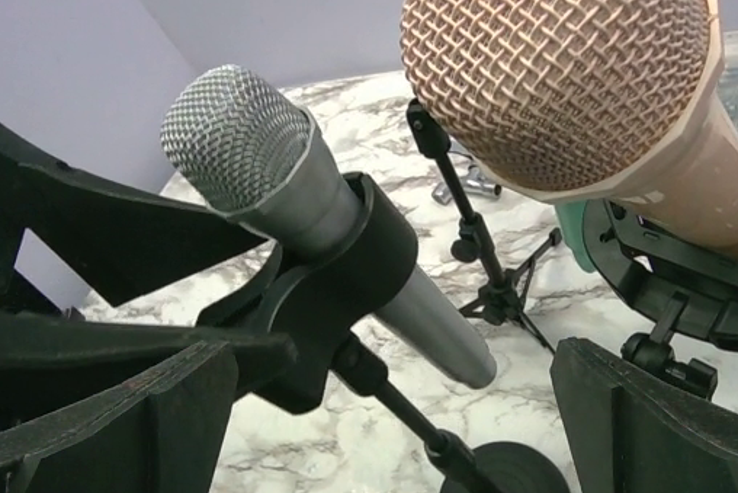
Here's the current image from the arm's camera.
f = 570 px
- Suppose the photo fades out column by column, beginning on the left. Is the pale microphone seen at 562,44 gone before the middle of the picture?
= no
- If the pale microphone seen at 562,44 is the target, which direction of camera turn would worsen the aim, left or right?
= left
